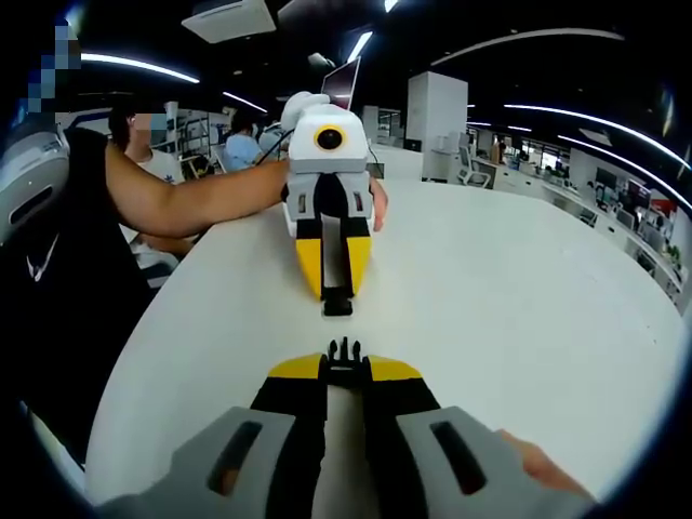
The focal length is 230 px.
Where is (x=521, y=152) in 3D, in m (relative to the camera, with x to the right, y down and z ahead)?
(3.849, -2.300, 3.438)

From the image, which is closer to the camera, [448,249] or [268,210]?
[448,249]

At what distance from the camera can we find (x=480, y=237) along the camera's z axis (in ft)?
0.973

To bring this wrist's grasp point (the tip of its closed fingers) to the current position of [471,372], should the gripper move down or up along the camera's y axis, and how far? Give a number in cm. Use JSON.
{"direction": "down", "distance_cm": 2.3}

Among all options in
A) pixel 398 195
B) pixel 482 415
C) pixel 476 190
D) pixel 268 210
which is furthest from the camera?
pixel 476 190

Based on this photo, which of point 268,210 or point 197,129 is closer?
point 268,210

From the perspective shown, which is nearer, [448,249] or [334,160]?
[334,160]

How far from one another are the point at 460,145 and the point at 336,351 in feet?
12.639

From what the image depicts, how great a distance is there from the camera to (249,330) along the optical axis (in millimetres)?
148

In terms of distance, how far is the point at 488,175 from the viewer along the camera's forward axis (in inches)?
101.78

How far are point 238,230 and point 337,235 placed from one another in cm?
14.2

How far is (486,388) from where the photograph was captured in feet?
0.363

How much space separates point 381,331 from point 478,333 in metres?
0.080

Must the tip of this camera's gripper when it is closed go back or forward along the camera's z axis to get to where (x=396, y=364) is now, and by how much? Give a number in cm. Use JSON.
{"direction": "back", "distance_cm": 3.1}

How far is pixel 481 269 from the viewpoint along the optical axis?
0.732ft

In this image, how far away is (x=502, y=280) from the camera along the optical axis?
204 mm

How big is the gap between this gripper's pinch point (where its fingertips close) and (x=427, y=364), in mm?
46

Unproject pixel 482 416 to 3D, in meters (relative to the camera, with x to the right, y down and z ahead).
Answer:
(0.084, 0.097, 0.094)

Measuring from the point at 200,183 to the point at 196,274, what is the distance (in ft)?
0.567

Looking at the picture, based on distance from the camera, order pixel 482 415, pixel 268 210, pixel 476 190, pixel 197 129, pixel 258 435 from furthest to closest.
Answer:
pixel 197 129, pixel 476 190, pixel 268 210, pixel 482 415, pixel 258 435

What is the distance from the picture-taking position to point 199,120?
3993mm

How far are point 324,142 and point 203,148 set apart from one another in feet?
19.636

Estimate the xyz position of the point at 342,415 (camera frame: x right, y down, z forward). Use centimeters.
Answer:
(-0.2, 8.4, 10.0)

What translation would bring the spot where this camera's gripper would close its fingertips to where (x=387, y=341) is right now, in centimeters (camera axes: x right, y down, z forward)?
(1.8, 0.2, 2.2)

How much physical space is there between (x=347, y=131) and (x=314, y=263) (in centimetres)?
11.7

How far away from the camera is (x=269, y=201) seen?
12.59 inches

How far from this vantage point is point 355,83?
594mm
